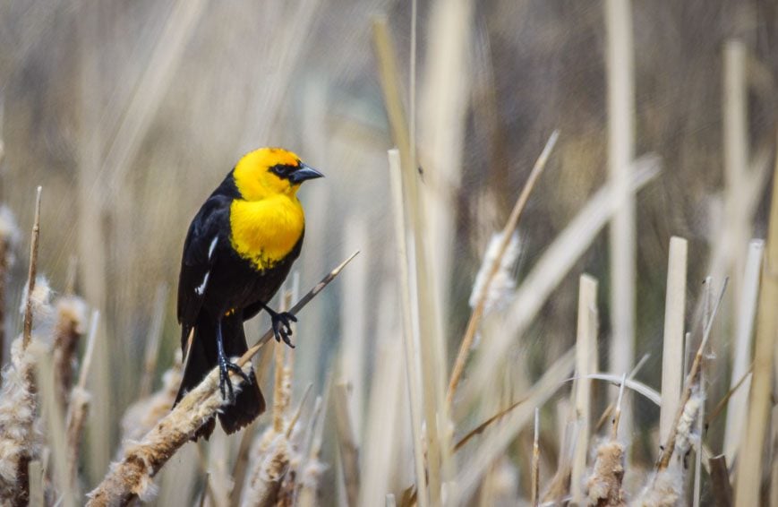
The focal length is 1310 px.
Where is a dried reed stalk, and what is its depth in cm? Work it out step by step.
Position in the image: (420, 262)
Edge pixels: (384, 21), (438, 502)
Span in the image = √((438 − 384)² + (502 − 21)²) = 484 px
Actual span ≈ 30.4 cm
Depth = focal length × actual span ÷ span in the image = 1310 × 30.4 ÷ 484 = 82.3 cm
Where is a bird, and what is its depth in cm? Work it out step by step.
Position in the image: (238, 274)
Edge pixels: (203, 435), (268, 148)
Span in the image = √((268 − 203)² + (435 − 148)²) = 294 px
Actual span ≈ 22.3 cm
Depth = focal length × actual span ÷ span in the image = 1310 × 22.3 ÷ 294 = 99.4 cm
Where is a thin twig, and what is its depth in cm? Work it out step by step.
Position in the image: (494, 267)
Edge pixels: (446, 404), (556, 130)
Span in the image = √((556 − 446)² + (404 − 130)²) = 295 px
Actual span ≈ 19.8 cm
Depth = focal length × actual span ÷ span in the image = 1310 × 19.8 ÷ 295 = 87.9 cm
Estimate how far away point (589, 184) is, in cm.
113.2
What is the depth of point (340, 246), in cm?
109.4
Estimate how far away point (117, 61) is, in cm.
106.9
